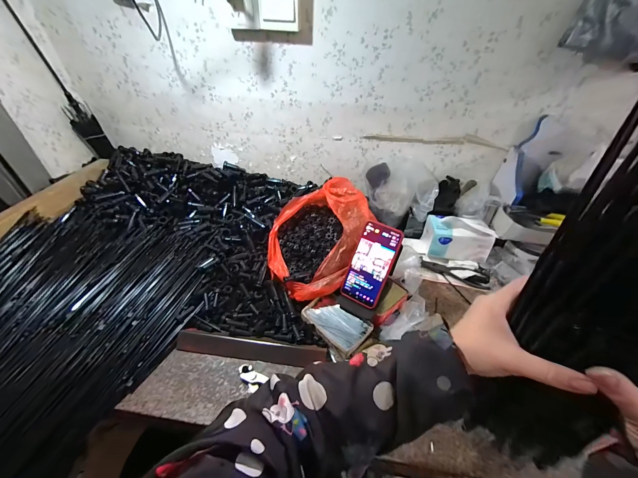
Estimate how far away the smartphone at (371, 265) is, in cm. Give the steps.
Opposite edges: (388, 226), (357, 303)
Physical size across the view ≈ 16.4 cm
Size in pixels = √((388 − 357)² + (303 − 226)²) = 83 px
Focal length ≈ 270 px
Distance from the camera = focal length × physical size / size in pixels = 270 × 16.4 / 83 = 53.3 cm
